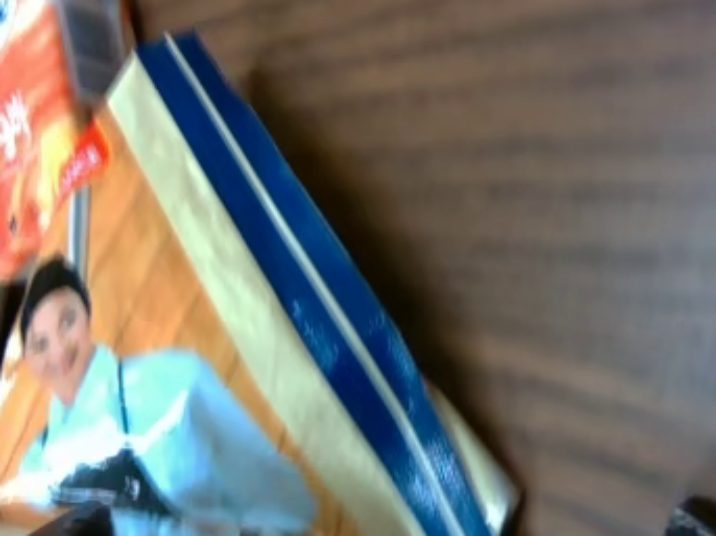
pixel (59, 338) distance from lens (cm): 13
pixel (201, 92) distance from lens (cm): 12
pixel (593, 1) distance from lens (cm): 10
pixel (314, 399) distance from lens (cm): 11
